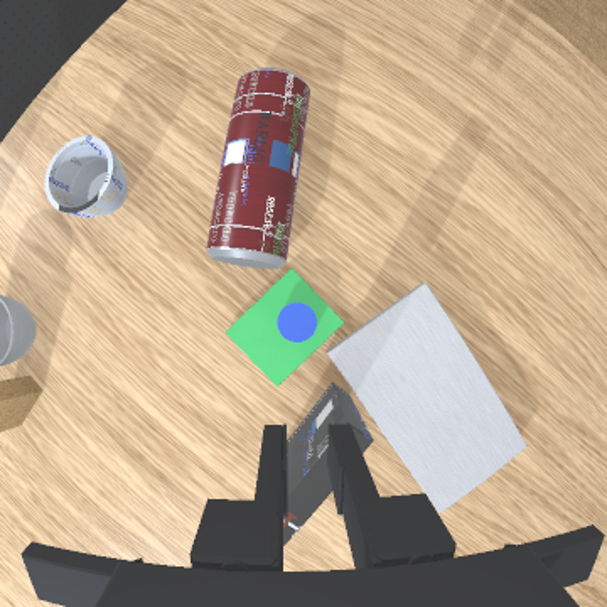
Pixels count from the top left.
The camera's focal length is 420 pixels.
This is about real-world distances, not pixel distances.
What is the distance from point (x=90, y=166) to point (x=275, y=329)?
~8 in
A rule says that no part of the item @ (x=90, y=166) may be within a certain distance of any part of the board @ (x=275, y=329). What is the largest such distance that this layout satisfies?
~5 in
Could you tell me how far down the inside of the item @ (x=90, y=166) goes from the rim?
~2 in
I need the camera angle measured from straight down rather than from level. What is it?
~3 degrees
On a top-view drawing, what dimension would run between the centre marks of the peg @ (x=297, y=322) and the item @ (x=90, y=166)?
~7 in
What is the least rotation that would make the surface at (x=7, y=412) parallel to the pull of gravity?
~0 degrees
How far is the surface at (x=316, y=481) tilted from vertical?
~90 degrees
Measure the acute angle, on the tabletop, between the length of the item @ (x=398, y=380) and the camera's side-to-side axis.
~55 degrees
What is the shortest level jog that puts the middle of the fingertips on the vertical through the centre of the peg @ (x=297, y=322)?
~2 in
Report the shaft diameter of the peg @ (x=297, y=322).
~1 in
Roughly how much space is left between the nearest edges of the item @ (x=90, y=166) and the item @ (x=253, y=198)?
~3 in
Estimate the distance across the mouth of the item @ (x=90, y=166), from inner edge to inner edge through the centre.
~2 in
